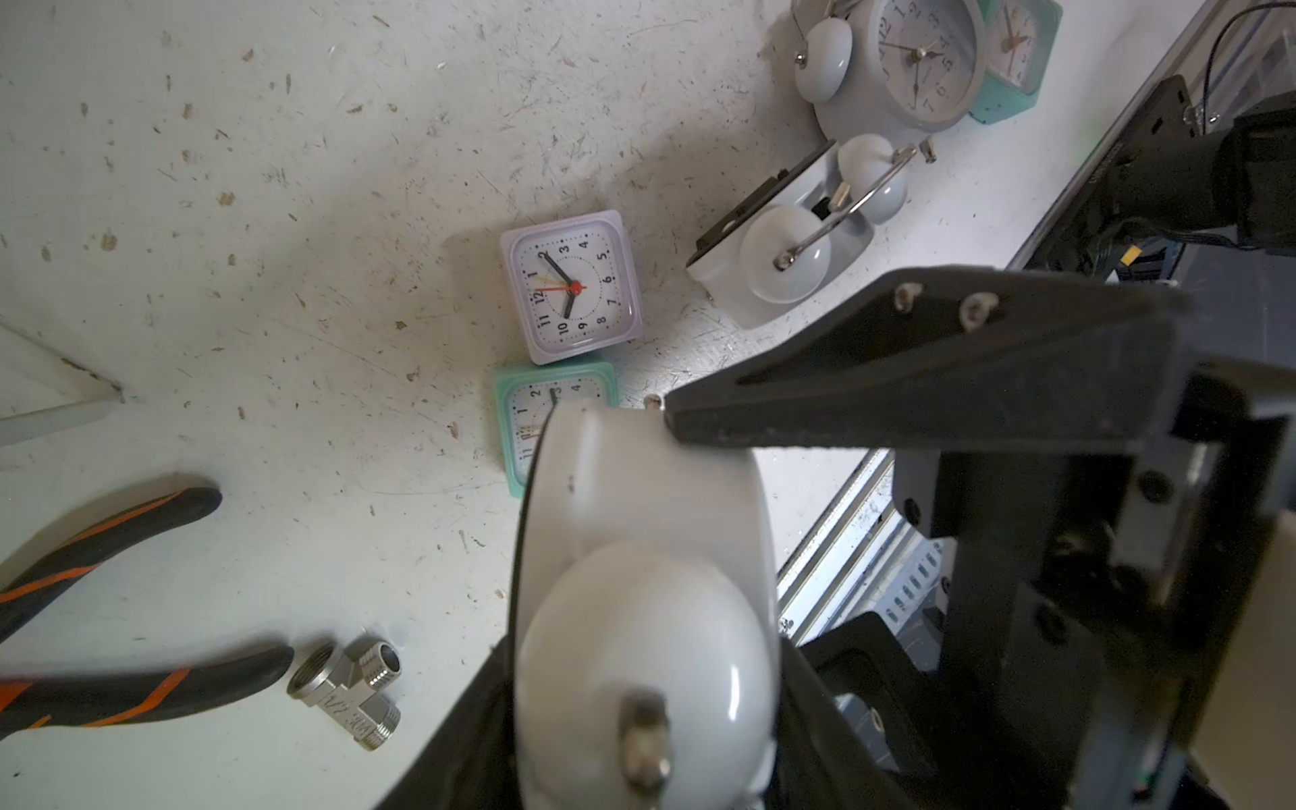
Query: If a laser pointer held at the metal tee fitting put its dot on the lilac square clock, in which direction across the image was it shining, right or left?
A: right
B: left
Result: A
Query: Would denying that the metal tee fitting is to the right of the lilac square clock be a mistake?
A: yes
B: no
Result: B
